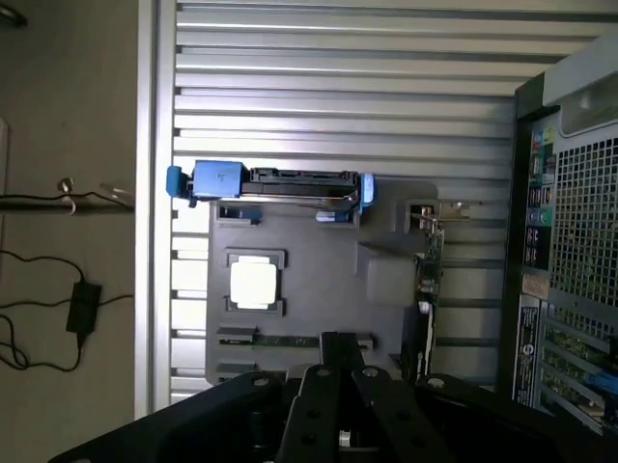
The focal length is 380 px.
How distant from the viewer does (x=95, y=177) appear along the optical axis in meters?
1.274

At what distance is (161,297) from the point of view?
0.377 meters

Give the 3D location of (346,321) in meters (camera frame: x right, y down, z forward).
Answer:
(0.036, 0.082, 0.365)

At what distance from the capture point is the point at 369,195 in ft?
0.672

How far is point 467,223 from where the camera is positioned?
36.9 centimetres

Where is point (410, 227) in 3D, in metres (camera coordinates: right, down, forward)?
(0.088, -0.008, 0.326)

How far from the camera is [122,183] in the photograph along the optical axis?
126.9 centimetres

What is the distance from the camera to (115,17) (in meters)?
1.262

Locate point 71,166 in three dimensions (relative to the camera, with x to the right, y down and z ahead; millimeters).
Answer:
(-802, -236, 1278)

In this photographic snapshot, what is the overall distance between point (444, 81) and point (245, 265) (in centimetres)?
25.9

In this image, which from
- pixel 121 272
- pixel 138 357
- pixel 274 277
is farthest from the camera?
pixel 121 272

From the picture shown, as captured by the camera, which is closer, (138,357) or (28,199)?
(138,357)

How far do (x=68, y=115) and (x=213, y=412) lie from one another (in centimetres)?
149.8

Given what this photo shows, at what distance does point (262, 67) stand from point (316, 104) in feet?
0.211

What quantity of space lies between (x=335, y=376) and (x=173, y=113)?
340mm

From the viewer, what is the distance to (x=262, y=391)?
98 millimetres

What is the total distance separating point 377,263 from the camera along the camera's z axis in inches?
8.87

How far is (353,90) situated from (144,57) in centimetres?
20.7

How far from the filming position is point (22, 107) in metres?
1.286

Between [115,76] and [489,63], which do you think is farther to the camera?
[115,76]

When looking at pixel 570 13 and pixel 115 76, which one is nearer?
pixel 570 13

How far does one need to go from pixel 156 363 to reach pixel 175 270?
98mm

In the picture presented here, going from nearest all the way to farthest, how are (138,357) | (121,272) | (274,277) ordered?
(274,277), (138,357), (121,272)
